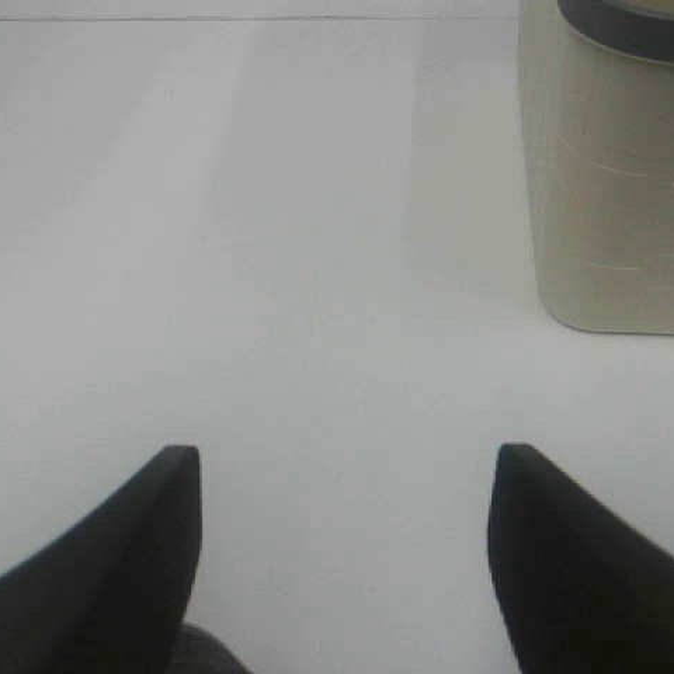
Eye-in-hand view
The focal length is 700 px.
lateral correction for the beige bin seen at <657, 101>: Right: 13.4 centimetres.
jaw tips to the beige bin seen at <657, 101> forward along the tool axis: 20.1 centimetres.
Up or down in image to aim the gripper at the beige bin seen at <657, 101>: Up.
